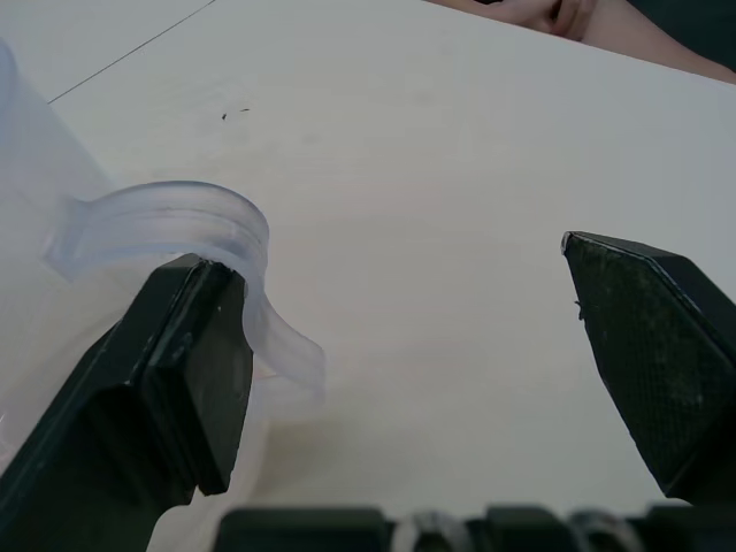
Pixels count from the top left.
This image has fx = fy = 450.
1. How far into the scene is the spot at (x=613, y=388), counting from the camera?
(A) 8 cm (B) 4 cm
(A)
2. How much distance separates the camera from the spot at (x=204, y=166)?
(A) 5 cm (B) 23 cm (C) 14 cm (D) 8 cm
(B)
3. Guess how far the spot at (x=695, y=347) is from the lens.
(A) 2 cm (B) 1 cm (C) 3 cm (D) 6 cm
(D)
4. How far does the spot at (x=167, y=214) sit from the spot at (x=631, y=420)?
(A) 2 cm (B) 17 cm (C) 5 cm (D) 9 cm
(D)
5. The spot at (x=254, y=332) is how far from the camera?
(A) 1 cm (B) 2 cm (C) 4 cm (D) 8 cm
(D)
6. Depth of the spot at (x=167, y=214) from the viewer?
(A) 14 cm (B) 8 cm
(B)
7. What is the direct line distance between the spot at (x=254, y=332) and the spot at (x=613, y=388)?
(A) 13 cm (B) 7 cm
(B)
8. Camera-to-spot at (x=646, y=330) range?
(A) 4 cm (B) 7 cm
(B)
